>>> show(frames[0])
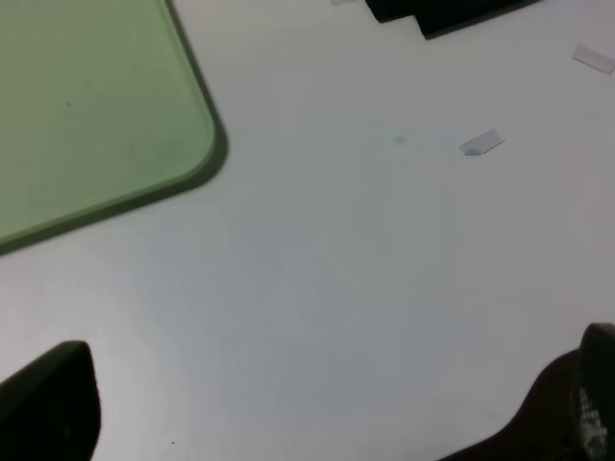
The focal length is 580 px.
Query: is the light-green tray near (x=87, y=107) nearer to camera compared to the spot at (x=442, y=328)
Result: no
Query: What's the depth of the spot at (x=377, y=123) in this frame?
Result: around 15.6 inches
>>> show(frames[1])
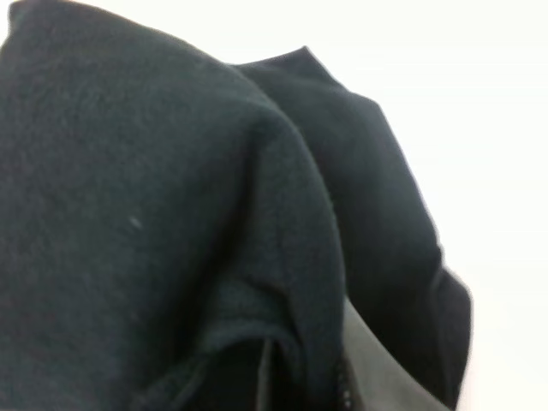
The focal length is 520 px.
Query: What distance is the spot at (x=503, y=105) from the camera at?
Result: around 13.2 inches
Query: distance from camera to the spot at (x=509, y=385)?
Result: around 12.4 inches
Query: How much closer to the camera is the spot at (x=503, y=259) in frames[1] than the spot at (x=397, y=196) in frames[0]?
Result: 2.0 inches
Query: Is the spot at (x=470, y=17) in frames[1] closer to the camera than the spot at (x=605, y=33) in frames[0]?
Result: yes
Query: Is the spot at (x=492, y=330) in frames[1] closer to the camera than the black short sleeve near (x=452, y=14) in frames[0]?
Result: yes
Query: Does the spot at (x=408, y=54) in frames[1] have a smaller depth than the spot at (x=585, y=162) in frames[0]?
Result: yes
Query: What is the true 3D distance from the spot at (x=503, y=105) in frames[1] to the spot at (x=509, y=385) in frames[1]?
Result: around 6.8 inches
